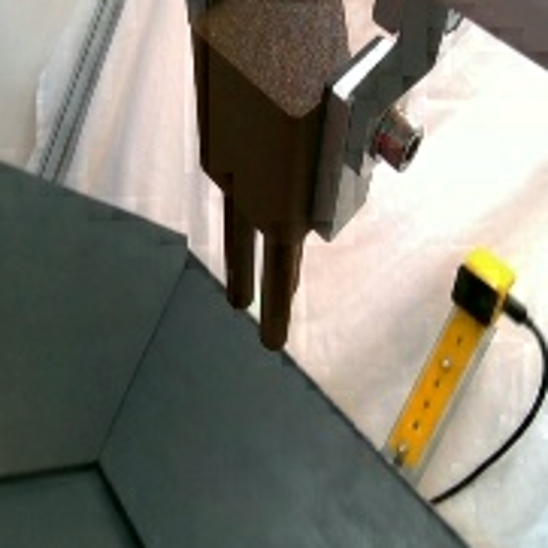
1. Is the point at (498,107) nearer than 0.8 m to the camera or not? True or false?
True.
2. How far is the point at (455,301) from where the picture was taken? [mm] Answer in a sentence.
From the lens, the point at (455,301) is about 479 mm away.
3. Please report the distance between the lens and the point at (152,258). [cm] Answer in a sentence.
From where the picture was taken, the point at (152,258) is about 55.4 cm away.
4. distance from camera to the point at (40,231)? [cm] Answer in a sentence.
The distance from the camera to the point at (40,231) is 43.5 cm.
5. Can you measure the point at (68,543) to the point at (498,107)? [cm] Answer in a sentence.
The direct distance between the point at (68,543) and the point at (498,107) works out to 56.0 cm.
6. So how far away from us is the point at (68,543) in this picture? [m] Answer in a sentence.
Relative to the camera, the point at (68,543) sits at a depth of 0.381 m.
